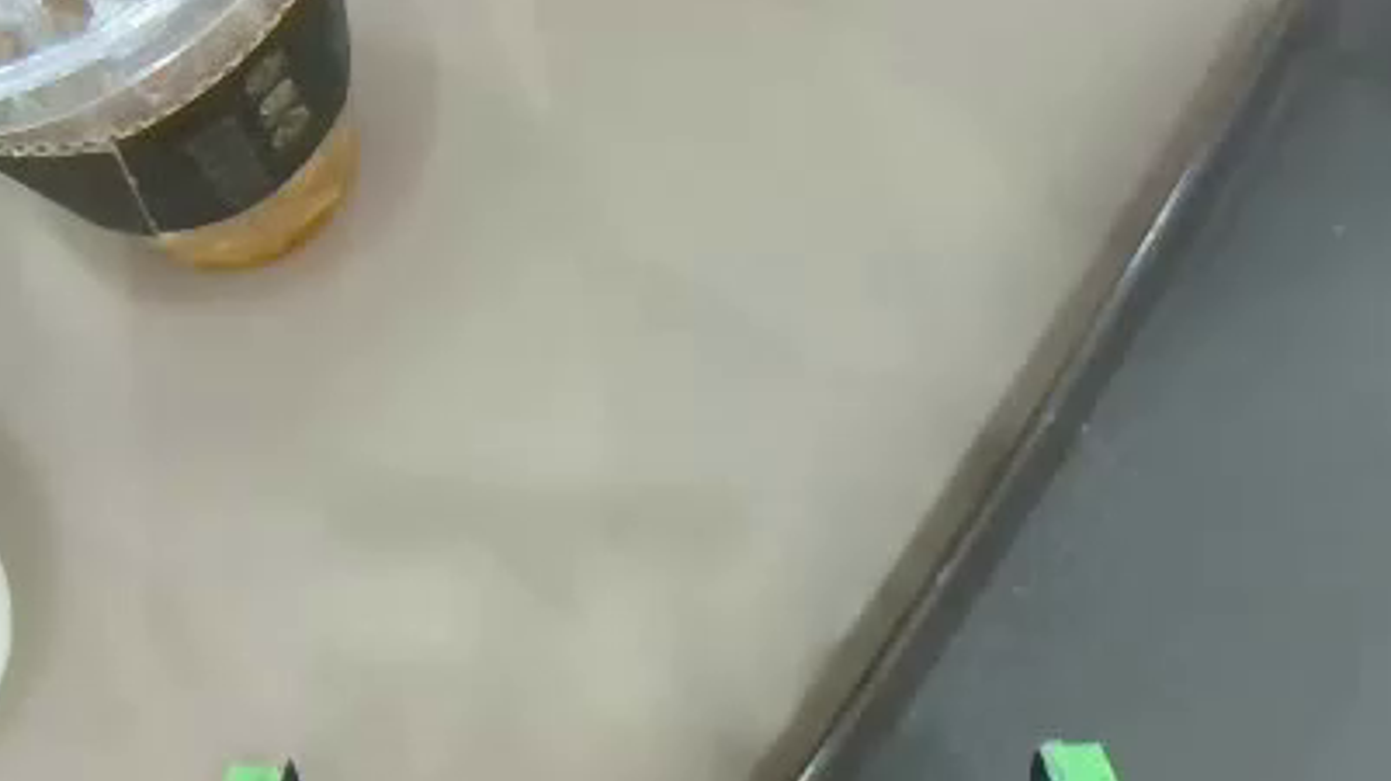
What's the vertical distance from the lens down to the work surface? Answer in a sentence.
It's 27.1 cm up.
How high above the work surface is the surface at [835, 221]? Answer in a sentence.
Its height is 0.0 cm.
